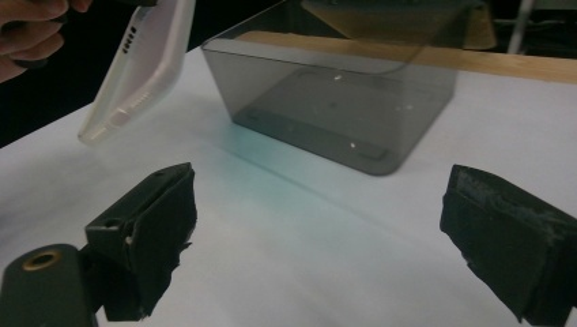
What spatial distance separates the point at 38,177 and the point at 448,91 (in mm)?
507

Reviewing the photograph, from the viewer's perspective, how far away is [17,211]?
341 mm

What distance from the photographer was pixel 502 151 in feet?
0.821

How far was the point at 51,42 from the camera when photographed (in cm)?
24.8

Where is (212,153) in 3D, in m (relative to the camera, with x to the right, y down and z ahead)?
(-0.087, -0.011, 0.342)

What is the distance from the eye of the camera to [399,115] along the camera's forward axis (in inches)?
8.76

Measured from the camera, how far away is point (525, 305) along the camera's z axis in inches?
2.47

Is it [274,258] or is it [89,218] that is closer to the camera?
[274,258]

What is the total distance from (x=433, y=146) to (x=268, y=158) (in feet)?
0.524

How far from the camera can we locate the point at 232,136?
35.6cm

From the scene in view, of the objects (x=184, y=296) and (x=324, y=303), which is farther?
(x=184, y=296)

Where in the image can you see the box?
(340, 102)

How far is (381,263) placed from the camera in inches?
7.97

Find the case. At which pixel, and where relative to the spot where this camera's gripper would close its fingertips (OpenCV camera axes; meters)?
[139,67], offset (-0.102, -0.066, 0.073)

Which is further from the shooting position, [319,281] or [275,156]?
[275,156]

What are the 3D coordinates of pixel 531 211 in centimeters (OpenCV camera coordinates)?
(5.2, 1.1, 6.3)

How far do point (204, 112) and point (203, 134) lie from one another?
2.20 inches

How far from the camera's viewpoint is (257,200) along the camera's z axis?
0.271 m
